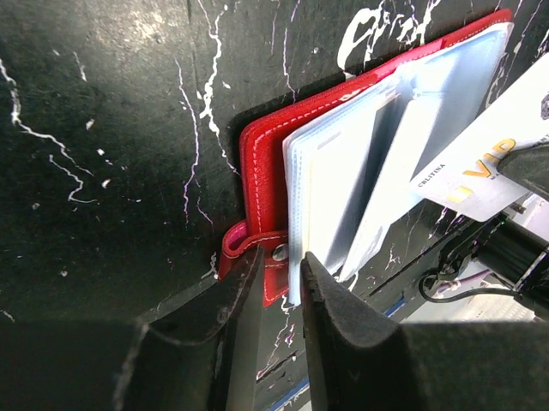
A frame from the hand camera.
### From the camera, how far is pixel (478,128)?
16 cm from the camera.

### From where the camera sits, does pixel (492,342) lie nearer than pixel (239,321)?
yes

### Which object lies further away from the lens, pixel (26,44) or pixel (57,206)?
Looks like pixel (57,206).

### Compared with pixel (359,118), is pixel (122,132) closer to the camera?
yes

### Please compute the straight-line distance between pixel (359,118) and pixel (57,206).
Around 10 cm.

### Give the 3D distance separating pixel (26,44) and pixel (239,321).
About 7 cm apart.

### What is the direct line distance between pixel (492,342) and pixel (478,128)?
That's roughly 16 cm.

